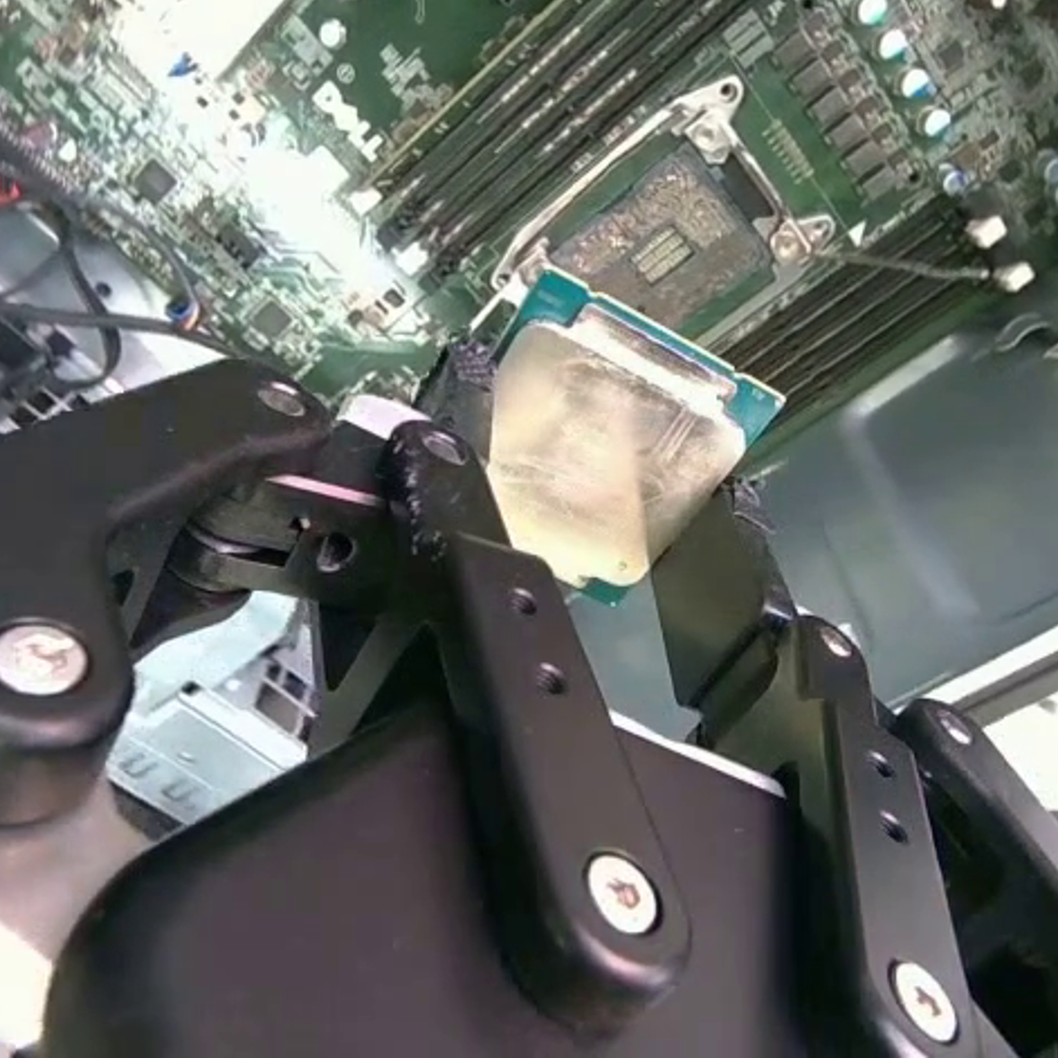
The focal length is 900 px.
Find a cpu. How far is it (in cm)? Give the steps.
Location: (616, 452)
Opposite edges: (492, 383), (702, 504)
Size in the image = √((702 - 492)² + (504 - 383)²) = 242 px
True size ≈ 4.1 cm
Distance from the camera = focal length · true size / size in the image = 900 · 4.1 / 242 = 15.2 cm
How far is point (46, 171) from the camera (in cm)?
29.3
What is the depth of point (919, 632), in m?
0.244
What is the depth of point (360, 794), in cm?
6.7
